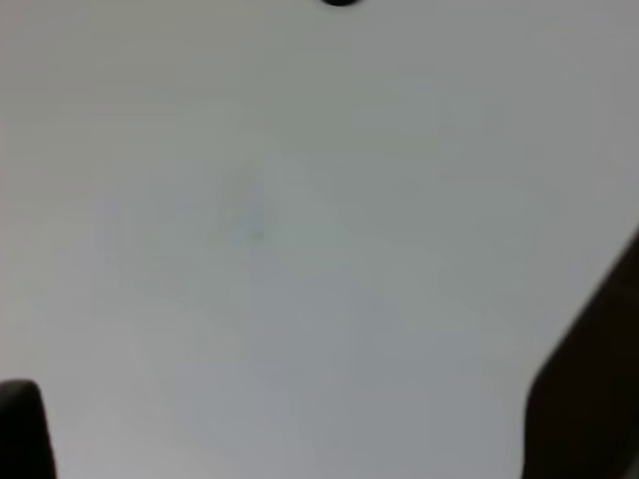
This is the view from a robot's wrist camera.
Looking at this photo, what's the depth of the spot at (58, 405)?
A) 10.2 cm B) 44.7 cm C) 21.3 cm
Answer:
B) 44.7 cm
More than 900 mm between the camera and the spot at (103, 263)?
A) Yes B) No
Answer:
B) No
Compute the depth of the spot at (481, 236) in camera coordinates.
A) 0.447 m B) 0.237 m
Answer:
A) 0.447 m
